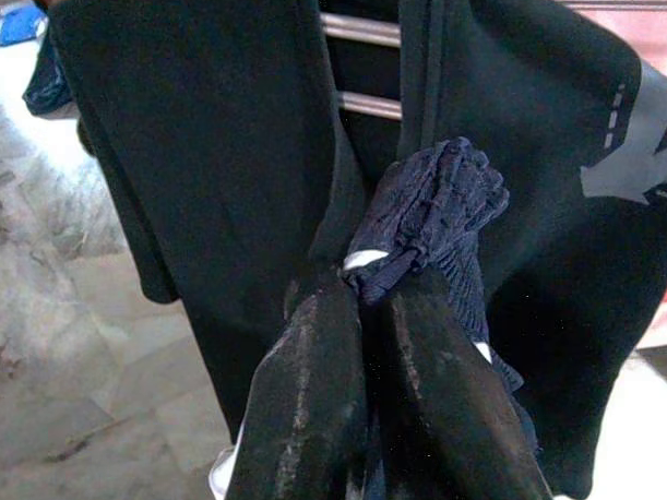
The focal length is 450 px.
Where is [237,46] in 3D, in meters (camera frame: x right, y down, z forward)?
(-0.048, -0.102, 0.222)

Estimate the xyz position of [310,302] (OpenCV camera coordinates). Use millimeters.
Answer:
(-4, 9, 72)

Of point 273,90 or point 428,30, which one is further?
point 273,90

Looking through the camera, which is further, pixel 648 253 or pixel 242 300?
pixel 242 300

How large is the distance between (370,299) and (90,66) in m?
0.267

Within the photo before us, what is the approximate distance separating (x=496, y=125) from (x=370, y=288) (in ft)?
0.536

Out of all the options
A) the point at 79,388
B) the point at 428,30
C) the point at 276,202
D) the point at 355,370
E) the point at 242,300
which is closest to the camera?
the point at 355,370

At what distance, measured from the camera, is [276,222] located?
30.8cm

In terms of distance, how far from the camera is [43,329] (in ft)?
3.241

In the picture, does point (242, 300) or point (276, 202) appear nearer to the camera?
point (276, 202)

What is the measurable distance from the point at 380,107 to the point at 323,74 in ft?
0.109

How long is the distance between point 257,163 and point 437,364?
23.4 centimetres

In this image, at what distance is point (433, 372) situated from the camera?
0.061 metres

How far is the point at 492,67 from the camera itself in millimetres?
193

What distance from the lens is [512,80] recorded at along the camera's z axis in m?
0.196

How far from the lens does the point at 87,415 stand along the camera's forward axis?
0.878 metres

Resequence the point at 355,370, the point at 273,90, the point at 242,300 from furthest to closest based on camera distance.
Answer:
the point at 242,300 → the point at 273,90 → the point at 355,370

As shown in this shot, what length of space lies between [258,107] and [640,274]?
243 mm

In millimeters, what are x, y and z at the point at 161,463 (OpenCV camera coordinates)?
(-323, 400, 827)

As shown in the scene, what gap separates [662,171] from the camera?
8.73 inches

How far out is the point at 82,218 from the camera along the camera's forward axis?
3.927 feet

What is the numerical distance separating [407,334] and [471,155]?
1.71 inches

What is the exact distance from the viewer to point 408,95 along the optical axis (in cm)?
21.0
